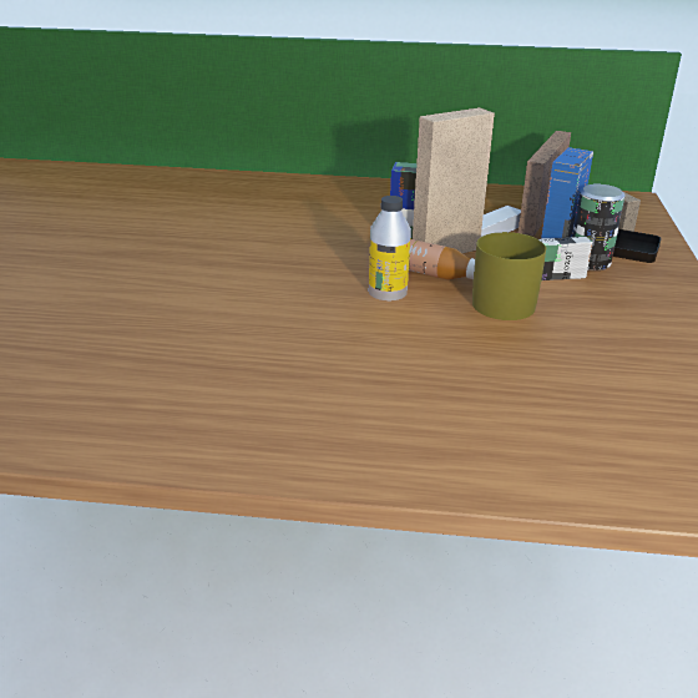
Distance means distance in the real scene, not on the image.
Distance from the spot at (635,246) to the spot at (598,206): 0.180 m
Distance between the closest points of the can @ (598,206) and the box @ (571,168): 0.007 m
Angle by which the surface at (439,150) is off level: 90°
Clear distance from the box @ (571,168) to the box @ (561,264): 0.051 m
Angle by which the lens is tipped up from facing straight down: 59°
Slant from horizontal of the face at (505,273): 90°
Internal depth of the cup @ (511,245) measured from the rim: 0.091 m
